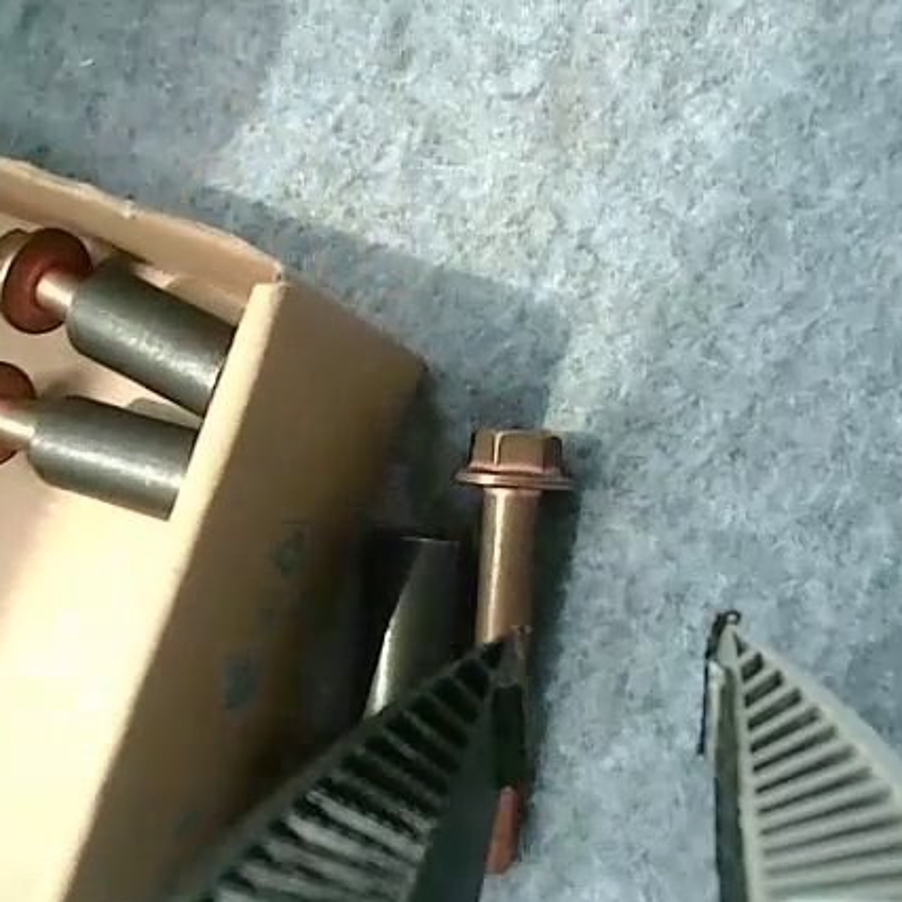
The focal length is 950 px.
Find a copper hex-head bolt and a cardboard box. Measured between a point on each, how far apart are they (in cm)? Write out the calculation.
Copper hex-head bolt: at (32, 273), depth: about 17.6 cm
Cardboard box: at (39, 782), depth: about 18.7 cm
Difference in the image plane: about 9.7 cm
Depth difference = 18.7 - 17.6 = 1.1 cm
Straight-line distance = sqrt(difference in the image plane^2 + depth difference^2) = sqrt(9.7^2 + 1.1^2) = 9.8 cm
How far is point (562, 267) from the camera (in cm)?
17.2
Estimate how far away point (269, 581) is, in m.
0.15
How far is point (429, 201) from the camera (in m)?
0.18
